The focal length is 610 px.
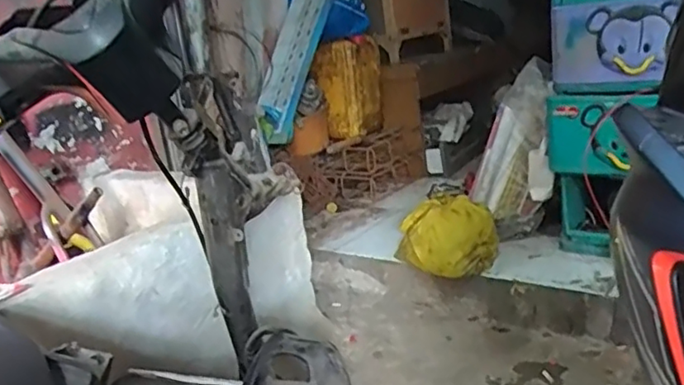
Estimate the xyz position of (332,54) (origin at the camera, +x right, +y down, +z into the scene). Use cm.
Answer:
(-3.7, -53.7, 239.8)

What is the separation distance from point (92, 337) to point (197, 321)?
208 mm

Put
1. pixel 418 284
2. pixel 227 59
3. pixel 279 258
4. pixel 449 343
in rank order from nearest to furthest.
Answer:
1. pixel 279 258
2. pixel 449 343
3. pixel 418 284
4. pixel 227 59

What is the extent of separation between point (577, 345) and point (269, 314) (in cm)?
71.8

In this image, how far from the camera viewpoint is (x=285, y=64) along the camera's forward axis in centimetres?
230.3

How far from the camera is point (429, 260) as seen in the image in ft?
5.30

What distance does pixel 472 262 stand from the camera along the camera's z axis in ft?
5.19

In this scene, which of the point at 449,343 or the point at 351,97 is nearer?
the point at 449,343

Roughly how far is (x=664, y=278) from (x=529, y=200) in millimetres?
1365

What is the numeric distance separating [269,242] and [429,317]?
0.54m

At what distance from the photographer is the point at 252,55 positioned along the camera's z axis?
2397 mm

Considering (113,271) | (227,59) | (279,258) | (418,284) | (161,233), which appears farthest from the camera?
(227,59)

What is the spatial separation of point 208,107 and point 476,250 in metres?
0.86

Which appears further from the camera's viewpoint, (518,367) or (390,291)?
(390,291)

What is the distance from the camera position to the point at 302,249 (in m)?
1.44

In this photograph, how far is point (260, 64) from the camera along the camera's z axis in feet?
8.01

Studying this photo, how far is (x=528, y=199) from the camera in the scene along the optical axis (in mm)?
1687

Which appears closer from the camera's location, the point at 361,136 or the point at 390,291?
the point at 390,291

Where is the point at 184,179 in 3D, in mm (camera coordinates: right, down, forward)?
(-245, -20, 956)

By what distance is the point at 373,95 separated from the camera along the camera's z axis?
2510 millimetres

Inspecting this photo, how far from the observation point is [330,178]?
2.36 m

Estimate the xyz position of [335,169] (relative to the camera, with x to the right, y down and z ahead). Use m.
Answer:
(-0.024, -0.088, 2.370)

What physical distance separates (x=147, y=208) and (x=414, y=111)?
135.5cm
